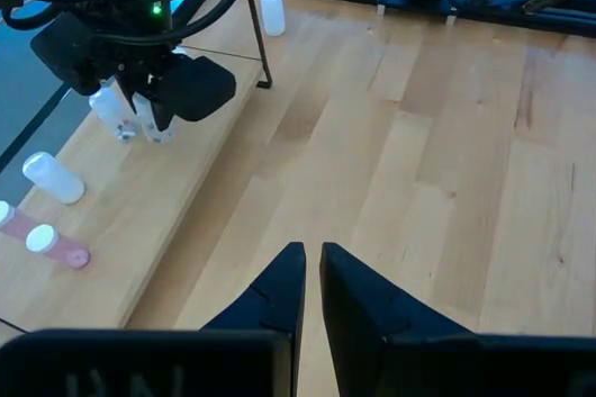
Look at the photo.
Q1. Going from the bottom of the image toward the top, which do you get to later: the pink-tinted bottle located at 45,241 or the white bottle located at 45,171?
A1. The white bottle.

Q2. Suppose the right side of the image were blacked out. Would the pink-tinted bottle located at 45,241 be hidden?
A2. No.

